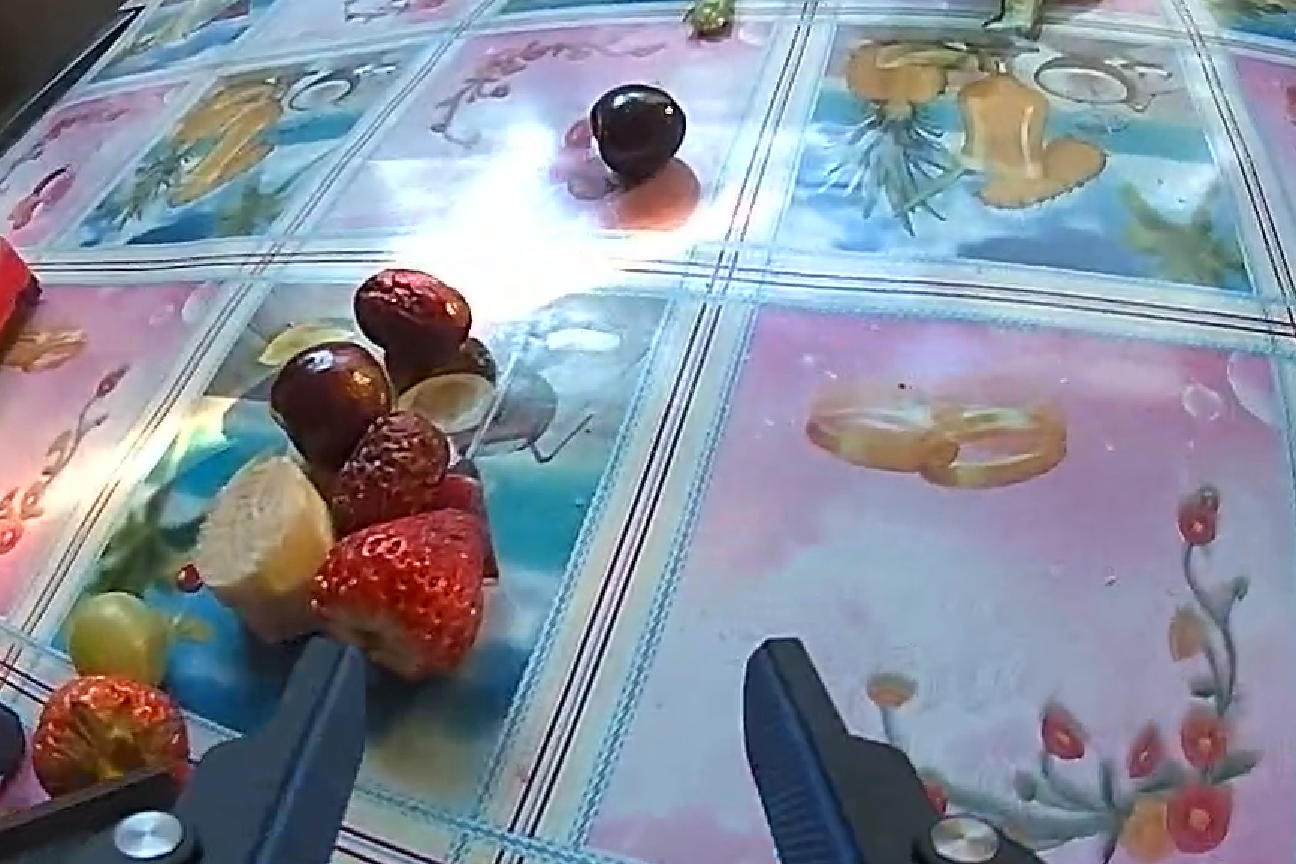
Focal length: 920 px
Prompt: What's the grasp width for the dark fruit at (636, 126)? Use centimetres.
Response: 2.5

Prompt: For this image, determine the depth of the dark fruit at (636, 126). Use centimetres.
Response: 23.4

